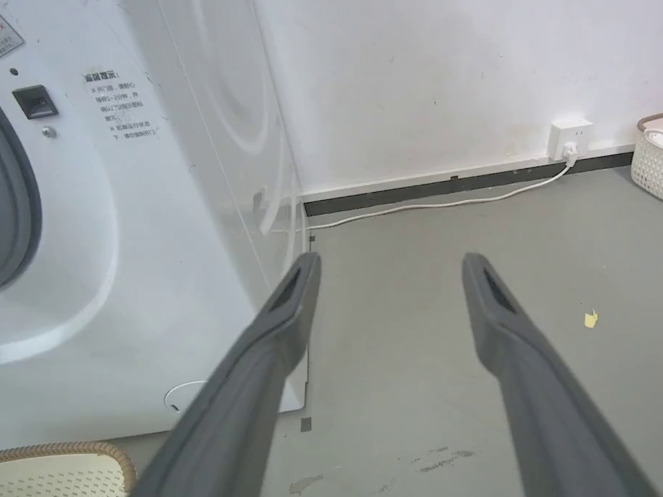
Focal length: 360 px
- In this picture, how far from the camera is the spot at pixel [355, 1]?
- Somewhere near 66cm.
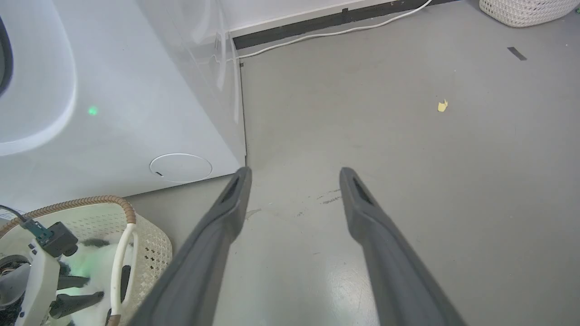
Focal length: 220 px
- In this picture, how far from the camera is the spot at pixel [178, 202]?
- Somewhere near 50cm.
